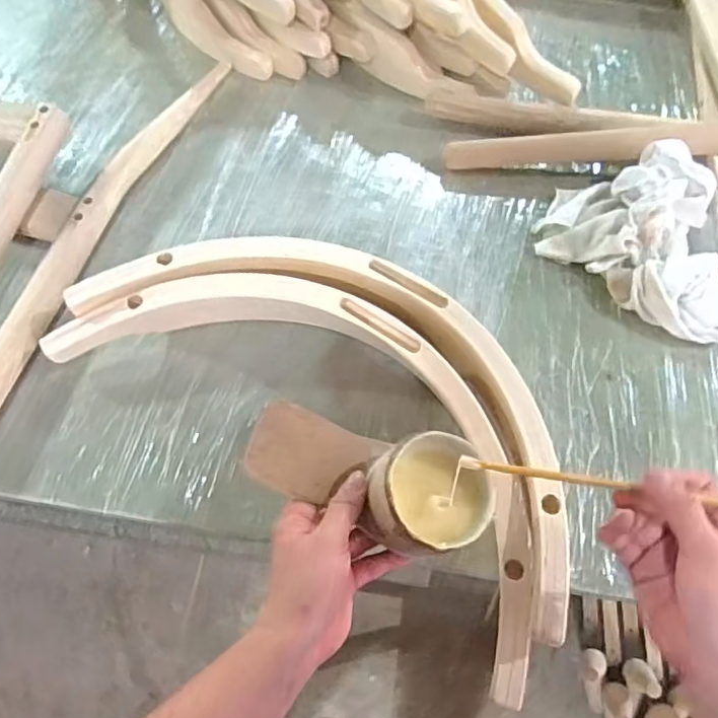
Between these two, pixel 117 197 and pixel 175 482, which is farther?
pixel 117 197

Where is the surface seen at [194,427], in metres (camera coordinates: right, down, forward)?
(-0.161, 0.068, 0.597)

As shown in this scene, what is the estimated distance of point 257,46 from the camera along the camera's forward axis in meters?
0.84

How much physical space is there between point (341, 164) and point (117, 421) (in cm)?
41.7

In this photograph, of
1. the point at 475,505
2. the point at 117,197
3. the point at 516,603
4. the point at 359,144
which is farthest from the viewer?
the point at 359,144

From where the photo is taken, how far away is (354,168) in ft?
2.55

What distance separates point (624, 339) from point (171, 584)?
1.05m

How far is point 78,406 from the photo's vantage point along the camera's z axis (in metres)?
0.61

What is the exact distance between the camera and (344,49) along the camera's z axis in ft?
2.77

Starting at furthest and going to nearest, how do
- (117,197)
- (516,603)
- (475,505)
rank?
(117,197) → (516,603) → (475,505)

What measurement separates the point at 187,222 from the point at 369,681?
3.168ft

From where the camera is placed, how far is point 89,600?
128.4 centimetres

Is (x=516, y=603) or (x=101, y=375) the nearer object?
(x=516, y=603)

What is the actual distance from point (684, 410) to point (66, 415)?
0.62 m

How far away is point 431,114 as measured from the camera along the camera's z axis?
805 mm

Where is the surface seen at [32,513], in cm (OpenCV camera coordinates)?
(-70.5, 33.6, 131.9)

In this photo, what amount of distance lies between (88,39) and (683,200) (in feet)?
2.75

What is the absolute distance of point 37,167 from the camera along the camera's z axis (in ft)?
2.30

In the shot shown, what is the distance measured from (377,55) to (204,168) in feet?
0.94

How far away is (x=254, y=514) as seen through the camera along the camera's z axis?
544 millimetres

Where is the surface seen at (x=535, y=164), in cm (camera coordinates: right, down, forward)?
(22.8, -24.9, 78.3)

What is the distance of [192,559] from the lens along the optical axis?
1.27 m

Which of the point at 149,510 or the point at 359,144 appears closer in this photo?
the point at 149,510
